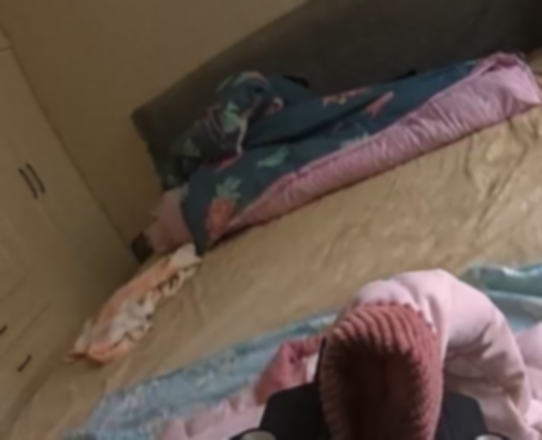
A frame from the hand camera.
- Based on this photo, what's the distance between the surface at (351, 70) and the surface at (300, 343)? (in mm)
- Roughly 1532 mm.
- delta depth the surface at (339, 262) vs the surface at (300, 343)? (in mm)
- Roughly 255 mm.
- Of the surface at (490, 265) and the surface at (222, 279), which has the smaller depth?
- The surface at (490, 265).
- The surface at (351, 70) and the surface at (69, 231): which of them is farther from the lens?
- The surface at (69, 231).
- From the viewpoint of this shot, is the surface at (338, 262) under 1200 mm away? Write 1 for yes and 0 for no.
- 1
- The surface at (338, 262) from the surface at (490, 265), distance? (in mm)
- Roughly 383 mm.
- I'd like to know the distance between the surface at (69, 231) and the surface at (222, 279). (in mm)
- Roughly 1913 mm.
